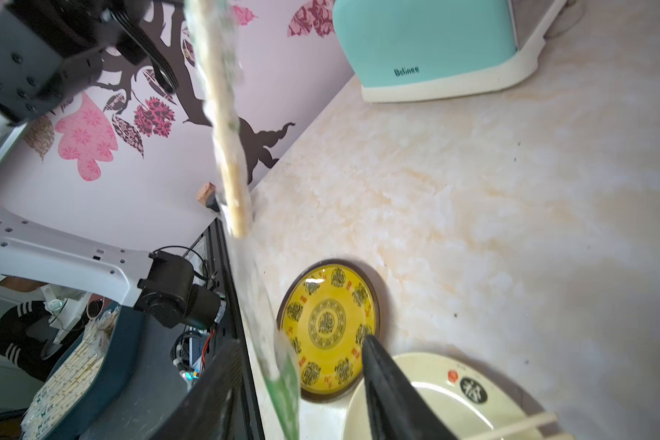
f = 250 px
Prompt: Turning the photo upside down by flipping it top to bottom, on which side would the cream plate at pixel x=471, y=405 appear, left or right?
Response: right

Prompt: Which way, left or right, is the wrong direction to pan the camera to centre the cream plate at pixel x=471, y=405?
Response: left

